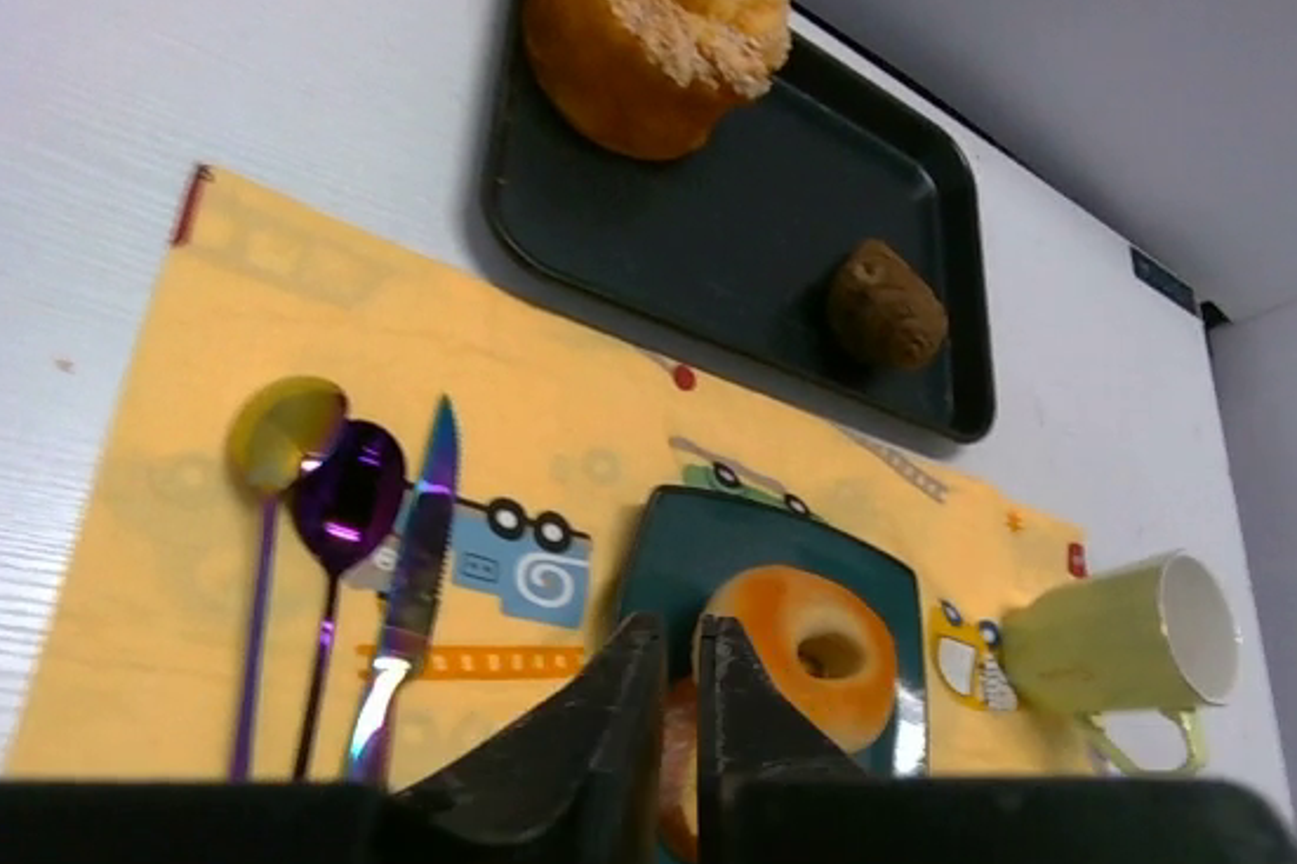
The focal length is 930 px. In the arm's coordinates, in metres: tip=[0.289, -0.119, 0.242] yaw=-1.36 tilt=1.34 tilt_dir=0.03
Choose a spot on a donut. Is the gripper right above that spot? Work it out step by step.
Donut: at (643, 45)
Spot straight below the gripper: (302, 779)
Gap right in the picture ≈ 0.070 m
Gap up in the picture ≈ 0.319 m
Picture right, in the arm's axes = (cos(yaw), sin(yaw)) = (cos(-1.36), sin(-1.36)) = (0.209, -0.978)
Picture up, in the arm's axes = (-sin(yaw), cos(yaw)) = (0.978, 0.209)
Move = gap right × picture right + gap up × picture up = 0.070 × (0.209, -0.978) + 0.319 × (0.978, 0.209) = (0.327, -0.002) m
New position = tip + move = (0.289, -0.119) + (0.327, -0.002) = (0.616, -0.121) m
Distance to move = √(0.327² + (-0.002)²) = 0.327 m
Lined up (within 0.02 m)? 0.327 ≥ 0.02, so no
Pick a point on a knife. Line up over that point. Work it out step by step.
Knife: at (429, 523)
Spot straight below the gripper: (302, 779)
Gap right in the picture ≈ 0.031 m
Gap up in the picture ≈ 0.101 m
Picture right, in the arm's axes = (cos(yaw), sin(yaw)) = (cos(-1.36), sin(-1.36)) = (0.209, -0.978)
Picture up, in the arm's axes = (-sin(yaw), cos(yaw)) = (0.978, 0.209)
Move = gap right × picture right + gap up × picture up = 0.031 × (0.209, -0.978) + 0.101 × (0.978, 0.209) = (0.105, -0.009) m
New position = tip + move = (0.289, -0.119) + (0.105, -0.009) = (0.394, -0.128) m
Distance to move = √(0.105² + (-0.009)²) = 0.105 m
Lined up before moving (within 0.02 m)? 0.105 ≥ 0.02, so no
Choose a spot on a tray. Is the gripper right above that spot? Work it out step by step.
Tray: at (721, 241)
Spot straight below the gripper: (302, 779)
Gap right in the picture ≈ 0.166 m
Gap up in the picture ≈ 0.302 m
Picture right, in the arm's axes = (cos(yaw), sin(yaw)) = (cos(-1.36), sin(-1.36)) = (0.209, -0.978)
Picture up, in the arm's axes = (-sin(yaw), cos(yaw)) = (0.978, 0.209)
Move = gap right × picture right + gap up × picture up = 0.166 × (0.209, -0.978) + 0.302 × (0.978, 0.209) = (0.330, -0.099) m
New position = tip + move = (0.289, -0.119) + (0.330, -0.099) = (0.619, -0.218) m
Distance to move = √(0.330² + (-0.099)²) = 0.345 m
Lined up (within 0.02 m)? 0.345 ≥ 0.02, so no
